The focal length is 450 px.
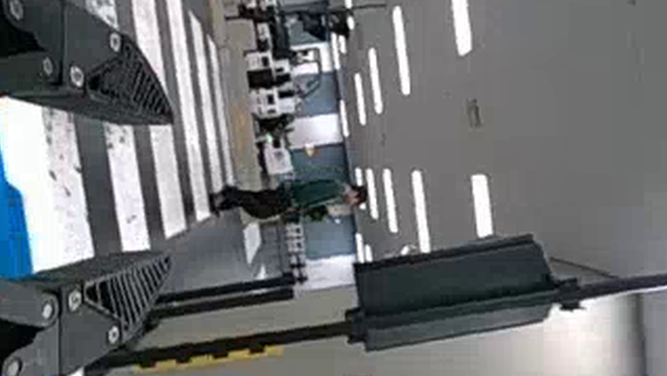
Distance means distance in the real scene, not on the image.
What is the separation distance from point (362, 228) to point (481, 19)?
811.4 cm

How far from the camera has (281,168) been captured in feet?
28.074

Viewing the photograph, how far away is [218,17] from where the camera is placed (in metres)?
5.987

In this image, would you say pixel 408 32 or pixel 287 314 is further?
pixel 408 32

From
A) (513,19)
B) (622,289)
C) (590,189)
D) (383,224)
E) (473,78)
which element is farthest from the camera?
(383,224)

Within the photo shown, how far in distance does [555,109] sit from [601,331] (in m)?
1.343

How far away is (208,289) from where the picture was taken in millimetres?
2521

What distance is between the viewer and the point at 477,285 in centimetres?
164.2

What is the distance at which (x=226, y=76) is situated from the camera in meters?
6.360

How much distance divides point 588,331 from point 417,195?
4141 millimetres

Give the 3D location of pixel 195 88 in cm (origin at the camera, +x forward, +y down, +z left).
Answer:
(441.6, -98.2, 136.5)

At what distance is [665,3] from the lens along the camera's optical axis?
1973mm

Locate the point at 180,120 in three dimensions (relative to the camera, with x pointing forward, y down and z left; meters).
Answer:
(3.753, -0.571, 1.284)

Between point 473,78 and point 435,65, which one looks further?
point 435,65

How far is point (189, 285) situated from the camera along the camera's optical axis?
3413mm

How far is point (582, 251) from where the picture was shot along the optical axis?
2.812m

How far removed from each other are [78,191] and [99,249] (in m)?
0.299

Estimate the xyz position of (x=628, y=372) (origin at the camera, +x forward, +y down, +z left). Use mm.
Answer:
(2379, 962, -1527)

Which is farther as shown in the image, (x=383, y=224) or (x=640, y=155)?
(x=383, y=224)

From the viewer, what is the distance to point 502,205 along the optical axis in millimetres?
3834

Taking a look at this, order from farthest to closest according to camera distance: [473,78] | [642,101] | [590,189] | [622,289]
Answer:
[473,78] > [590,189] > [642,101] > [622,289]

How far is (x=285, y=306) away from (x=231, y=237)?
2.964 meters

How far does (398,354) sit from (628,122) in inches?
64.36
